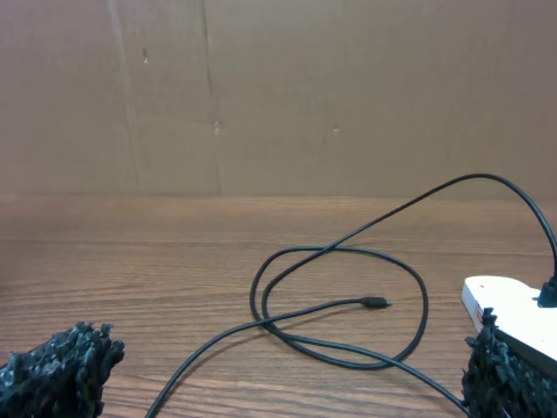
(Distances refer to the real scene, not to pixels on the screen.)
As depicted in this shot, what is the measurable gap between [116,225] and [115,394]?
31.3cm

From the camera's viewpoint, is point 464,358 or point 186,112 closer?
point 464,358

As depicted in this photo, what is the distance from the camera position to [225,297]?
1.324 feet

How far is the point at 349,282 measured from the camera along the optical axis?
0.420 metres

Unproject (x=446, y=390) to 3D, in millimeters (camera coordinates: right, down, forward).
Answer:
(127, 138, 280)

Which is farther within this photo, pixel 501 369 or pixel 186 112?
pixel 186 112

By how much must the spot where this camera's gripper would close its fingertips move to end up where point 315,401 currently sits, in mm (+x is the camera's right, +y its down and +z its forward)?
(25, 113, 193)

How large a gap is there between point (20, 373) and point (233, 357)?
0.925ft

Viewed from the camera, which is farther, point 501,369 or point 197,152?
point 197,152

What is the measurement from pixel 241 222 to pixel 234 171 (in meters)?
0.116

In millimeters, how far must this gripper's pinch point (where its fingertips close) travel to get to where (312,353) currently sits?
251

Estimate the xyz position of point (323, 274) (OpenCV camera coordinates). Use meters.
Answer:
(0.052, 0.076, 0.436)

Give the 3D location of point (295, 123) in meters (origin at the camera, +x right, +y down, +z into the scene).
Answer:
(0.027, -0.135, 0.594)

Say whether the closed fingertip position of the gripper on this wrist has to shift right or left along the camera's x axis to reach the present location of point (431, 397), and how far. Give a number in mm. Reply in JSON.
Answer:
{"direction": "right", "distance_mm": 114}

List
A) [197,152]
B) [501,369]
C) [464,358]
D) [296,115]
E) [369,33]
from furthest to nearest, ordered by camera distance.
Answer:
[197,152] > [296,115] > [369,33] > [464,358] > [501,369]

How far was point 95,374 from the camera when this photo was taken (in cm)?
9.0

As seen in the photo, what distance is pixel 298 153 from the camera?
0.613 metres

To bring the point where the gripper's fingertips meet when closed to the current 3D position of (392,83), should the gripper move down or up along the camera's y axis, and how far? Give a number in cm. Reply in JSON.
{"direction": "up", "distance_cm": 22.2}

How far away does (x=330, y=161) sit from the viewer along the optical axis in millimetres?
612

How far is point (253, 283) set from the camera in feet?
1.388

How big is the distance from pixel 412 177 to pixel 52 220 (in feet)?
1.883

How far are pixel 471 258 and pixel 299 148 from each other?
301 millimetres

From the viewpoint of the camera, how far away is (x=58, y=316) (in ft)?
1.277

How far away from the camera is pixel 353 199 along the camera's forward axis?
2.027ft

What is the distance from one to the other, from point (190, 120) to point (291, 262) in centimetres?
30.3

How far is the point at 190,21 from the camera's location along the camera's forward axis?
55.1cm

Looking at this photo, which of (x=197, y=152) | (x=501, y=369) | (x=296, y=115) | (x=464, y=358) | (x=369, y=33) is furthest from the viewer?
(x=197, y=152)
